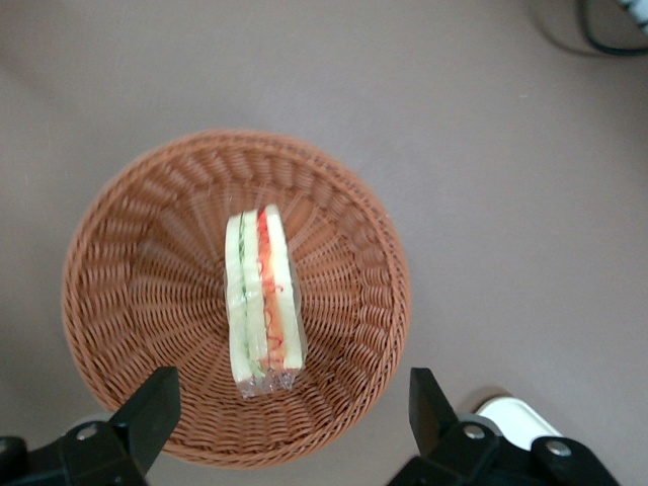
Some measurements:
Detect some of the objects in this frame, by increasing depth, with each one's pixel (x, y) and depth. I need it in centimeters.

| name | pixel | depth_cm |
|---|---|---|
| wrapped sandwich | [268, 347] | 26.8 |
| brown wicker basket | [143, 289] | 36.9 |
| white plastic object | [520, 424] | 41.9 |

